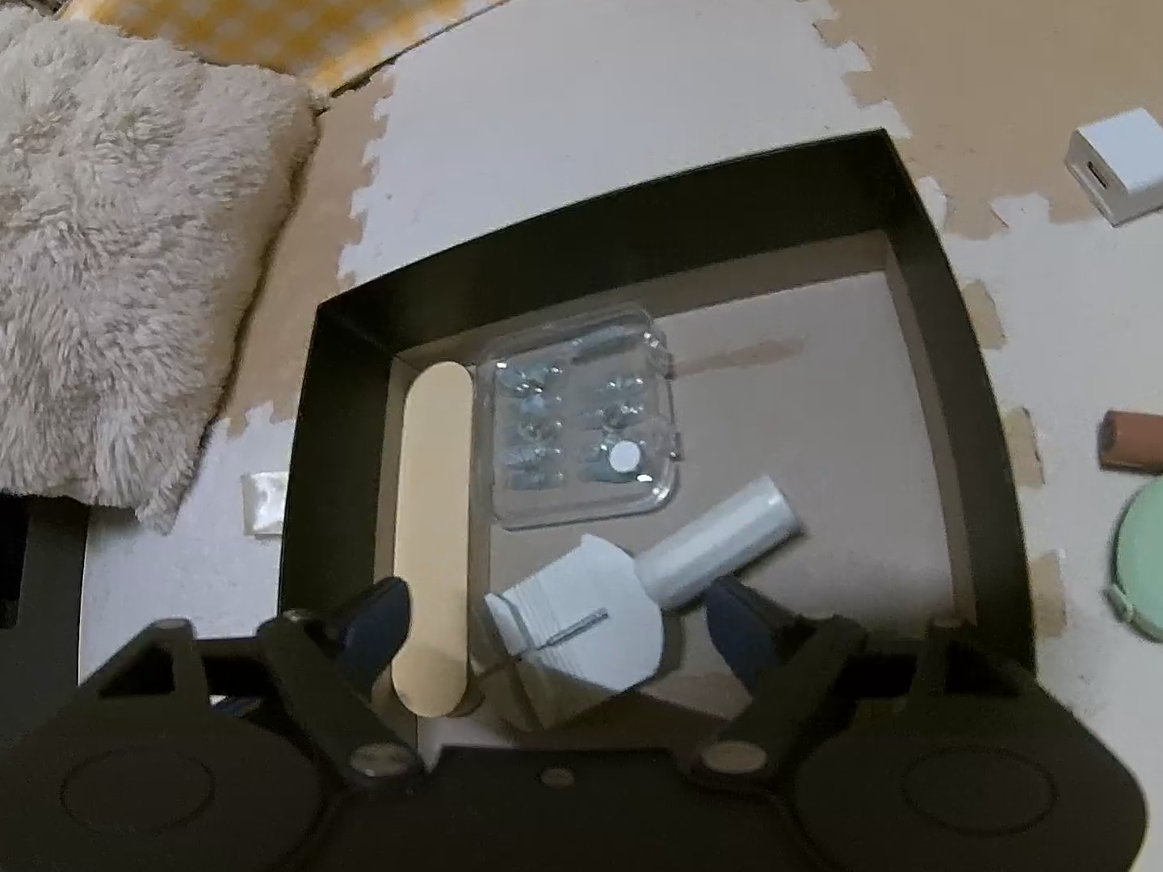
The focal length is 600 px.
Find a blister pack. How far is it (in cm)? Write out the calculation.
Position in the image: (582, 426)
Edges: (565, 319), (589, 520)
Apparent size = sqrt((589 - 565)^2 + (520 - 319)^2) = 202 px
Physical size ≈ 7.3 cm
Distance from the camera = focal length * physical size / apparent size = 600 * 7.3 / 202 = 21.7 cm
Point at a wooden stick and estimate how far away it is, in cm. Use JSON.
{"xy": [429, 515], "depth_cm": 21.5}
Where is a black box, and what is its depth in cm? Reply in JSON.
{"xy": [946, 329], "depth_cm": 12.3}
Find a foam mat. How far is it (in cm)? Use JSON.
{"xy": [631, 95], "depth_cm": 26.5}
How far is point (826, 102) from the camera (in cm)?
21.4
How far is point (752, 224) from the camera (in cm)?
16.8
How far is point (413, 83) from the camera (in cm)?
36.6
